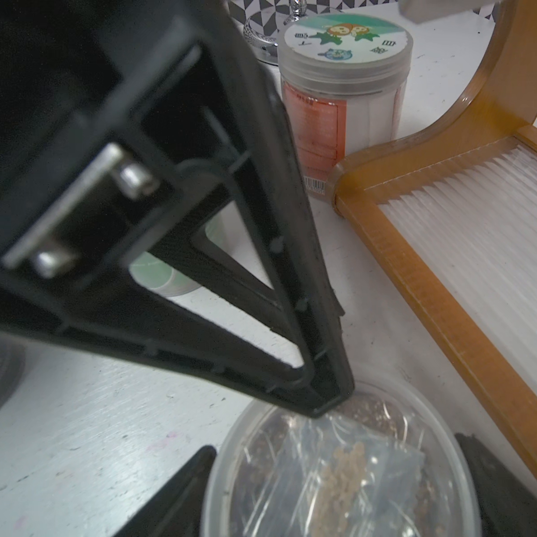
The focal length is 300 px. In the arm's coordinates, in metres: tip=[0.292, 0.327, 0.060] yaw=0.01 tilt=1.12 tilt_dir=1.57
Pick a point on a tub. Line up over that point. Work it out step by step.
Tub: pixel (342, 483)
Where the gripper would land: (329, 451)
Offset right in the picture ≈ 0.004 m
Offset up in the picture ≈ -0.008 m
Picture right, in the arm's axes = (cos(yaw), sin(yaw)) = (cos(0.01), sin(0.01)) = (1.000, 0.010)
Picture up, in the arm's axes = (-sin(yaw), cos(yaw)) = (-0.010, 1.000)
Move = offset right × picture right + offset up × picture up = 0.004 × (1.000, 0.010) + (-0.008) × (-0.010, 1.000) = (0.004, -0.008) m
Goal = tip + move = (0.292, 0.327) + (0.004, -0.008) = (0.296, 0.319) m
Distance to move = √(0.004² + (-0.008)²) = 0.009 m
Lined up before moving (within 0.02 m)? 0.009 < 0.02, so yes
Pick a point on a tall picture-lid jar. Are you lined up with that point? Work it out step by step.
Tall picture-lid jar: pixel (347, 83)
Where the gripper would land: (329, 451)
Offset right in the picture ≈ 0.012 m
Offset up in the picture ≈ 0.171 m
Picture right, in the arm's axes = (cos(yaw), sin(yaw)) = (cos(0.01), sin(0.01)) = (1.000, 0.010)
Picture up, in the arm's axes = (-sin(yaw), cos(yaw)) = (-0.010, 1.000)
Move = offset right × picture right + offset up × picture up = 0.012 × (1.000, 0.010) + 0.171 × (-0.010, 1.000) = (0.010, 0.171) m
Goal = tip + move = (0.292, 0.327) + (0.010, 0.171) = (0.302, 0.498) m
Distance to move = √(0.010² + 0.171²) = 0.171 m
Lined up (within 0.02 m)? 0.171 ≥ 0.02, so no
